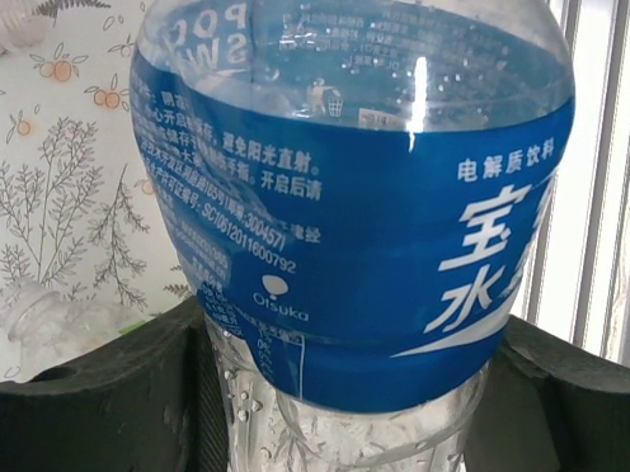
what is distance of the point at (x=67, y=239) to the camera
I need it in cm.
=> Somewhere near 31.3 centimeters.
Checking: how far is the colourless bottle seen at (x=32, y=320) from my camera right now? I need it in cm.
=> I'd say 31.5 centimeters.
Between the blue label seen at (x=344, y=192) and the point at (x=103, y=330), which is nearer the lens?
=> The blue label seen at (x=344, y=192) is closer.
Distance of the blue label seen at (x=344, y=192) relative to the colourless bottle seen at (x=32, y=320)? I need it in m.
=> My estimate is 0.318 meters.
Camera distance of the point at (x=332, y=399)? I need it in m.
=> Depth: 0.081 meters.
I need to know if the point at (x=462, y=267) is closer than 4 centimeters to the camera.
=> no
